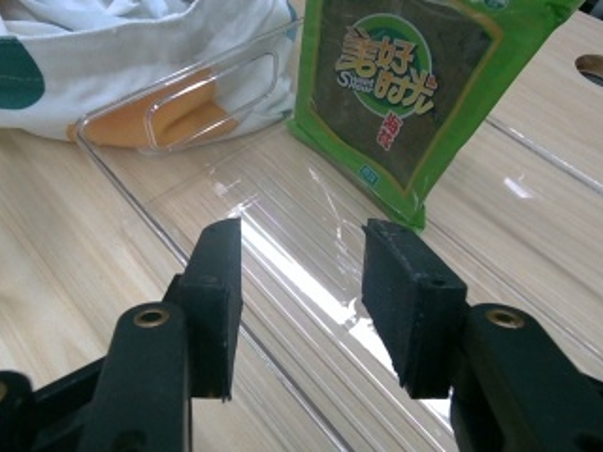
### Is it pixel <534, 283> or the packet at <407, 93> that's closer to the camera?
Looking at pixel <534, 283> and the packet at <407, 93>, the camera sits closer to the packet at <407, 93>.

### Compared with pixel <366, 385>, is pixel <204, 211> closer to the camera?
no

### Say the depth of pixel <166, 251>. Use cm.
The z-distance from the camera to pixel <166, 251> is 22.5 cm.

